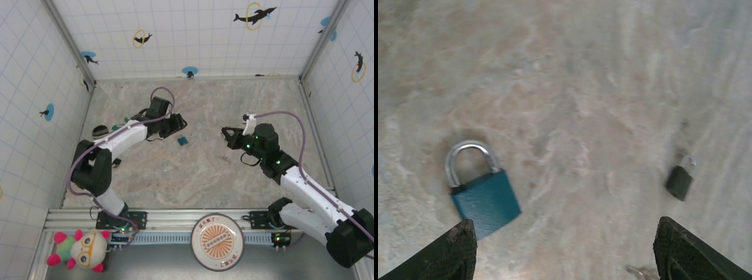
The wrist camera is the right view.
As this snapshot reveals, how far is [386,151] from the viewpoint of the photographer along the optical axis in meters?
0.149

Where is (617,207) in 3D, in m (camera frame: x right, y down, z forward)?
(0.050, 0.065, 0.255)

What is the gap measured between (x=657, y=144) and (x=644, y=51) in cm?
9.5

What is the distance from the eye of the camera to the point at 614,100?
0.242m

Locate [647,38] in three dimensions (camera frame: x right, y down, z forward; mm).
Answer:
(81, -100, 261)

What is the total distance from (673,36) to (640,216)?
0.192m

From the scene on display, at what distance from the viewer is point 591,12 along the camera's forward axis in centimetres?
22.1

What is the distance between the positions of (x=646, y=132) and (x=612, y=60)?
3.20 inches

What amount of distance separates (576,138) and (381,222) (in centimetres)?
14.3

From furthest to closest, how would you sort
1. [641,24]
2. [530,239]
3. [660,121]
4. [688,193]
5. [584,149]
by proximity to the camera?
[688,193] → [660,121] → [641,24] → [584,149] → [530,239]

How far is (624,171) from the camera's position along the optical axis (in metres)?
0.256

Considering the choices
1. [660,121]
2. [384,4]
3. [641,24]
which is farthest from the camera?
[660,121]

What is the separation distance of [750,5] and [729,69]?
0.104 m

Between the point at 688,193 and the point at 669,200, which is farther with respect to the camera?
the point at 688,193

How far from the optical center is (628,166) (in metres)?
0.259

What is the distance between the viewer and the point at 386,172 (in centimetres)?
15.0

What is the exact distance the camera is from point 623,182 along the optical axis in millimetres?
257

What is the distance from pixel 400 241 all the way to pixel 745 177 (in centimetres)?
44.5

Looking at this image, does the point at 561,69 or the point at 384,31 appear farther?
the point at 561,69

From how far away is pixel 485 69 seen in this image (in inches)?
6.97

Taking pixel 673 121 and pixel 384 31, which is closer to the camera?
pixel 384 31

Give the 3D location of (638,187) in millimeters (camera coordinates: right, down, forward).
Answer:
(73, 48, 269)

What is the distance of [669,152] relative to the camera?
294 millimetres
